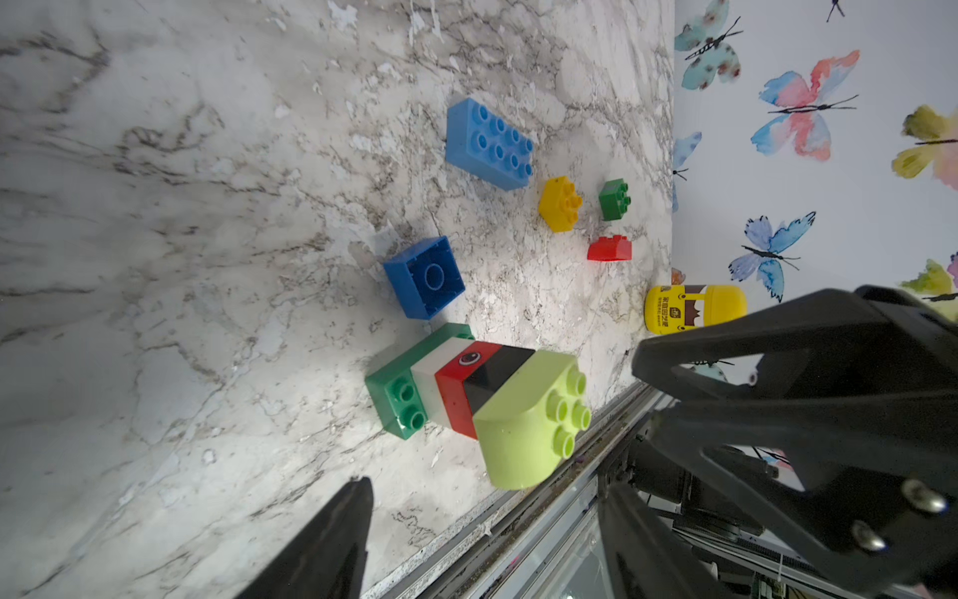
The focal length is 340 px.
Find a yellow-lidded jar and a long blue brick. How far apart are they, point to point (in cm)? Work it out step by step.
Yellow-lidded jar: pixel (694, 308), depth ≈ 47.5 cm
Long blue brick: pixel (489, 143), depth ≈ 21.5 cm
Offset across the image ≈ 31.2 cm
Depth offset = 47.5 − 21.5 = 26.0 cm
Total distance = √(offset across the image² + depth offset²) = √(31.2² + 26.0²) = 40.6 cm
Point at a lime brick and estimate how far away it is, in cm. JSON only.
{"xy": [523, 420], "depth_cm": 11.6}
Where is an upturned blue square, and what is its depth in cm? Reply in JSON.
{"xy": [423, 278], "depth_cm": 17.6}
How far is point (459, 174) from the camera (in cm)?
22.3
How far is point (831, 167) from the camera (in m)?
0.540
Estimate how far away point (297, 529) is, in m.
0.153
